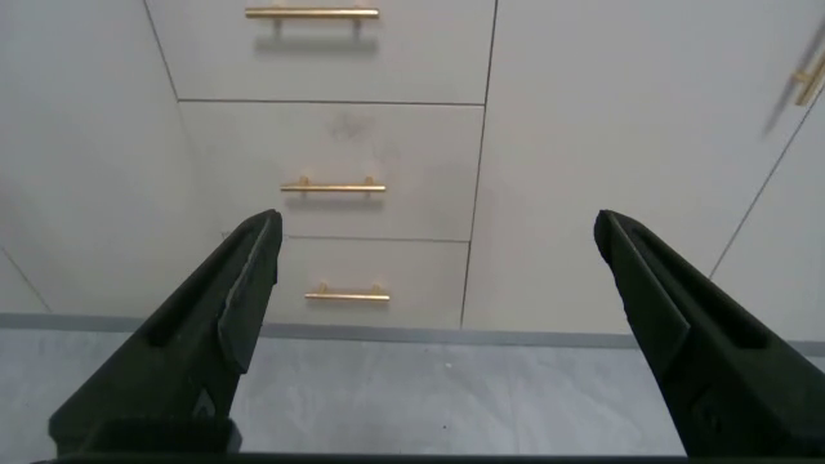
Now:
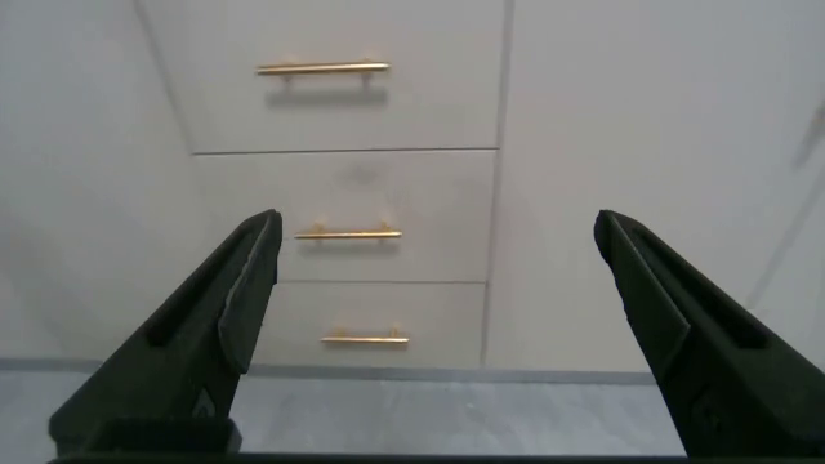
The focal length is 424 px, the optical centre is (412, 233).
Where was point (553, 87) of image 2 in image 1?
[540, 43]
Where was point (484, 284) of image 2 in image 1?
[467, 243]
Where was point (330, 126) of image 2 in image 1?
[319, 76]
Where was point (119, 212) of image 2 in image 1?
[101, 159]
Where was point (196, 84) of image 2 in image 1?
[184, 26]
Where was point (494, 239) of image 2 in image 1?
[477, 197]
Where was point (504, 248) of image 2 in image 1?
[487, 206]
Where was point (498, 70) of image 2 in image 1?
[487, 23]
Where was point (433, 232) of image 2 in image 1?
[418, 189]
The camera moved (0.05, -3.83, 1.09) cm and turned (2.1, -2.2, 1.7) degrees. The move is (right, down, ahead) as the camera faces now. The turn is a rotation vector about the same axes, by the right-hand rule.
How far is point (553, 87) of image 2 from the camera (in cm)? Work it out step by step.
In image 1: (540, 43)
Lens distortion: small
Corrected for the turn = (540, 43) rotated by (-2.1, 2.2, -1.7) degrees = (550, 55)
Parallax in y = 55 - 87 = -32 px
Pixels from centre = 55 - 233 = -178 px
Depth = (focal length * move down - pixels from centre * move ahead) / parallax = (424 * (-3.83) - (-178) * 1.09) / (-32) = (-1623.92 - (-194.02)) / (-32) = -1429.9 / (-32) = 44.7 cm
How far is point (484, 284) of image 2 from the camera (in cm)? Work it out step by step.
In image 1: (467, 243)
Lens distortion: small
Corrected for the turn = (467, 243) rotated by (-2.1, 2.2, -1.7) degrees = (484, 257)
Parallax in y = 257 - 284 = -27 px
Pixels from centre = 257 - 233 = 24 px
Depth = (focal length * move down - pixels from centre * move ahead) / parallax = (424 * (-3.83) - 24 * 1.09) / (-27) = (-1623.92 - 26.16) / (-27) = -1650.08 / (-27) = 61.1 cm
